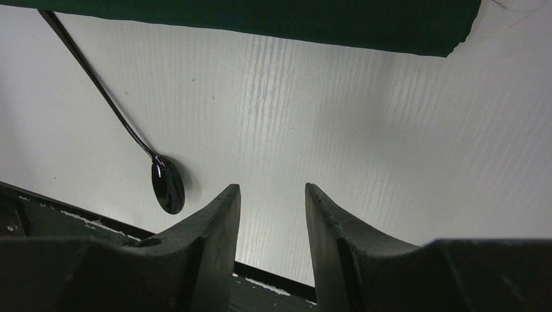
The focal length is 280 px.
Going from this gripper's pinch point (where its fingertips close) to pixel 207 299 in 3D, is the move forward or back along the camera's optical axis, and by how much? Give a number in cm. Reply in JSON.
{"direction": "back", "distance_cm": 7.5}

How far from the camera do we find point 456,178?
0.187m

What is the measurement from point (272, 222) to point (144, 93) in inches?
6.18

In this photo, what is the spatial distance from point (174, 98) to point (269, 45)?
3.67 inches

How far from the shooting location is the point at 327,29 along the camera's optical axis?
16.4 centimetres

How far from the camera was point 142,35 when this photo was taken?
8.56 inches

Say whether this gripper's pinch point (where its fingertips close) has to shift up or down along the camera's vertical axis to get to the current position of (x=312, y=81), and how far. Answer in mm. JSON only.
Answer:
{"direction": "up", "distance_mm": 68}

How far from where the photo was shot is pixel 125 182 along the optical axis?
0.289 meters

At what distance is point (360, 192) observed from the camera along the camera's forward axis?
0.212 m

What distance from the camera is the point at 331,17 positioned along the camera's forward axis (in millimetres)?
161

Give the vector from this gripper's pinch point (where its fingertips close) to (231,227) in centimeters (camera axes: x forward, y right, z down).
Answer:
(-3.7, -1.6, 1.2)

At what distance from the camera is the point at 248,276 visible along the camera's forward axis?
0.287 m

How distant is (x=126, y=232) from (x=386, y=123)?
299 mm

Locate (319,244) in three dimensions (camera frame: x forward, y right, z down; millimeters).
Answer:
(98, 16, 31)

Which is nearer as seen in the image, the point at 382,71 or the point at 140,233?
the point at 382,71

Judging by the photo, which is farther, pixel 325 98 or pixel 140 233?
pixel 140 233

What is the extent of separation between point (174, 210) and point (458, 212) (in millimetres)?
227

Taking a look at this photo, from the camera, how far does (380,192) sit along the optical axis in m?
0.207

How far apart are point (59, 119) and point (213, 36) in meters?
0.199

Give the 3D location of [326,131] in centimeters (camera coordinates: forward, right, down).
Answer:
(20.2, 3.7, -1.8)

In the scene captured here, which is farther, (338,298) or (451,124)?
(451,124)

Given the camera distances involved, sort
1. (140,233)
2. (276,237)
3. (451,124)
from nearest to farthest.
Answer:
(451,124)
(276,237)
(140,233)

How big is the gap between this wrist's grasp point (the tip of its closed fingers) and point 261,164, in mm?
82

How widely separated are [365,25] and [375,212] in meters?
0.133

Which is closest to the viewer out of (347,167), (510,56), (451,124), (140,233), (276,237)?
(510,56)

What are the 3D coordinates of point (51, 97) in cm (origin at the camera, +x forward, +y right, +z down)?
(27.5, -22.0, -5.9)

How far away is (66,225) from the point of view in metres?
0.352
